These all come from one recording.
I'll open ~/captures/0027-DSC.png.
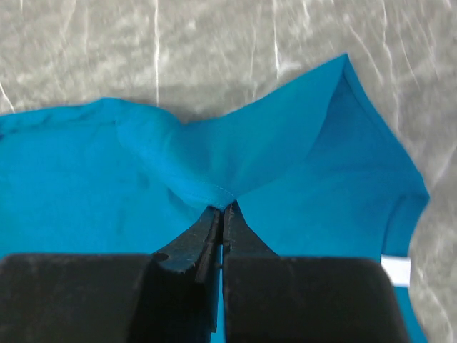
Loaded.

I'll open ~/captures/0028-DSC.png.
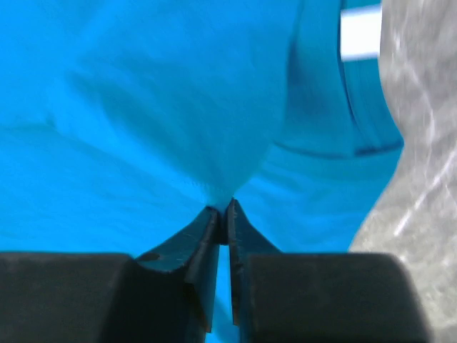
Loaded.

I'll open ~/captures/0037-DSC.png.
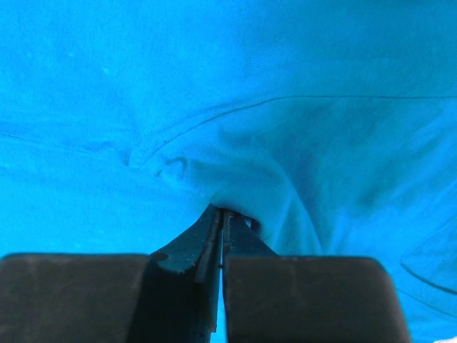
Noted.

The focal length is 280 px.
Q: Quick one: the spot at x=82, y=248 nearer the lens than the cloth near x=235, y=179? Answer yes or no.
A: no
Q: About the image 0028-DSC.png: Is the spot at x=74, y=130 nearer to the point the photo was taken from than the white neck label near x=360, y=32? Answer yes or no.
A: no
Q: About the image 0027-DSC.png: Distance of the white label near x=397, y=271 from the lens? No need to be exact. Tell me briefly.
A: Somewhere near 25 cm.
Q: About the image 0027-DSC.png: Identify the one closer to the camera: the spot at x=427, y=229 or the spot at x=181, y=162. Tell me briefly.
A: The closer one is the spot at x=181, y=162.
